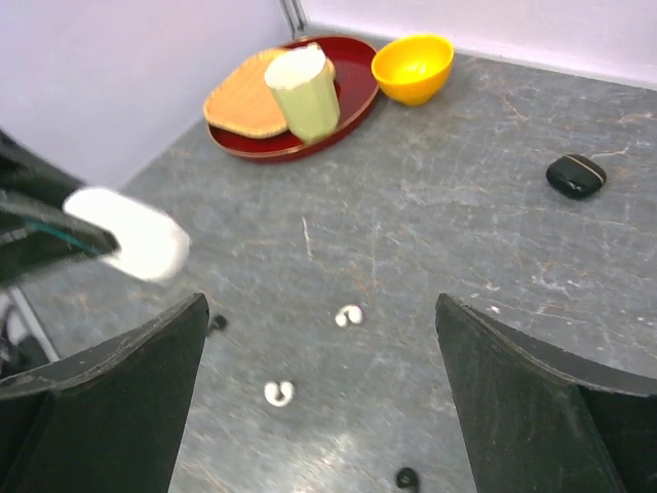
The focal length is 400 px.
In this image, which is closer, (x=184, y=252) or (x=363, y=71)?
(x=184, y=252)

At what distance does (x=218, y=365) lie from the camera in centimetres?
43.9

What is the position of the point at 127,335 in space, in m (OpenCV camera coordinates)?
(-0.052, 0.023, 0.103)

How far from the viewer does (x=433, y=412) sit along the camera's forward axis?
35.1 centimetres

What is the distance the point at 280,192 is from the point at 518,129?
0.319 metres

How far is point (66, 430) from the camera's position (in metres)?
0.068

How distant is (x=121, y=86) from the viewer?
2.242 feet

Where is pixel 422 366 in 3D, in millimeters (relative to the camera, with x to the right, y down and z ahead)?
(90, 111, 376)

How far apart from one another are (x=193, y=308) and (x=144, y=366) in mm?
38

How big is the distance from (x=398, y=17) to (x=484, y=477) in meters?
0.753

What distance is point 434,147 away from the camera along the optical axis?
1.722ft

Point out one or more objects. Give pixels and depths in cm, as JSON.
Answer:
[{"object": "table", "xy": [318, 304], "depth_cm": 44.5}]

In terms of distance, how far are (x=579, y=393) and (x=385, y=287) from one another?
368 mm

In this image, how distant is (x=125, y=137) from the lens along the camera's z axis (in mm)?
723

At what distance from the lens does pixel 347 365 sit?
39.7 centimetres

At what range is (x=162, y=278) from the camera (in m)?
0.223

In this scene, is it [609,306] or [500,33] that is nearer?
[609,306]

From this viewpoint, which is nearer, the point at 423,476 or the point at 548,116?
the point at 423,476
